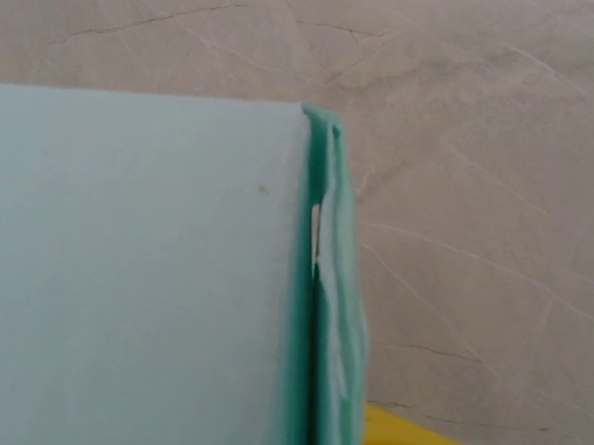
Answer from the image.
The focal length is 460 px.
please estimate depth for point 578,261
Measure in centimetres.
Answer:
Looks like 12 centimeters.
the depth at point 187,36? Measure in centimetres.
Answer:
It's 16 centimeters away.
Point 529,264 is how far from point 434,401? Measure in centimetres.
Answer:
About 5 centimeters apart.
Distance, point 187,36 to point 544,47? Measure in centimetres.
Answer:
About 11 centimeters, straight-line.
